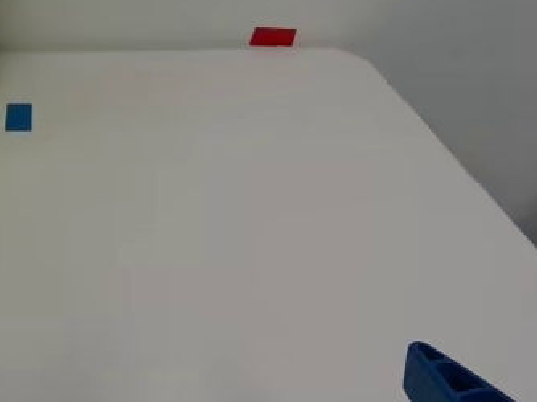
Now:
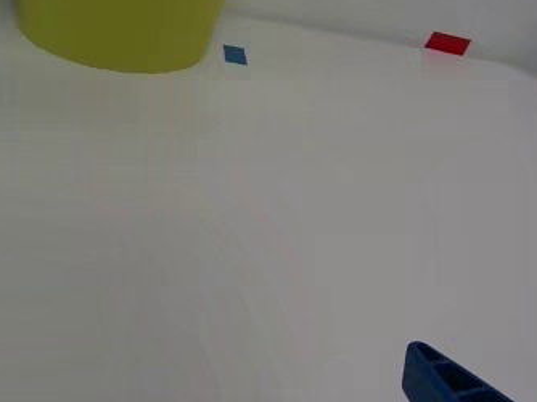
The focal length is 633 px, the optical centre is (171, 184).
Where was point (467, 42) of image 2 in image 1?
[293, 32]
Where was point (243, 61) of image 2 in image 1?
[27, 123]
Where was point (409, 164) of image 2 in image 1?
[200, 236]
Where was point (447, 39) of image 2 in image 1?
[271, 32]
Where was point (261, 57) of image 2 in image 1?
[49, 108]
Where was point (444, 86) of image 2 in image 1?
[261, 98]
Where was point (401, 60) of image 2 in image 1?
[218, 70]
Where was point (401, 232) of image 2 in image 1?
[173, 348]
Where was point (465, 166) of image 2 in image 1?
[265, 221]
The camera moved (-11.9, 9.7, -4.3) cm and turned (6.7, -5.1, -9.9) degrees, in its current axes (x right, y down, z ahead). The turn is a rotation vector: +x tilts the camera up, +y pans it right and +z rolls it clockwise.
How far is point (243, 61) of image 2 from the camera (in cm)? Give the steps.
Match in image 1: (27, 123)
Lens distortion: small
Corrected for the turn = (27, 123) rotated by (-6.7, 5.1, 9.9) degrees = (92, 179)
Disparity in x = 92 − 243 = -151 px
Pixels from centre = 92 − 171 = -79 px
Depth = (focal length × move right − pixels from centre × move ahead) / disparity = (633 × (-11.9) − (-79) × (-4.3)) / (-151) = (-7532.7 − 339.7) / (-151) = -7872.4 / (-151) = 52.1 cm
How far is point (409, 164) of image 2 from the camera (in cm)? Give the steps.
Match in image 1: (200, 236)
Lens distortion: small
Corrected for the turn = (200, 236) rotated by (-6.7, 5.1, 9.9) degrees = (241, 321)
Disparity in x = 241 − 409 = -168 px
Pixels from centre = 241 − 171 = 70 px
Depth = (focal length × move right − pixels from centre × move ahead) / disparity = (633 × (-11.9) − 70 × (-4.3)) / (-168) = (-7532.7 − (-301)) / (-168) = -7231.7 / (-168) = 43.0 cm
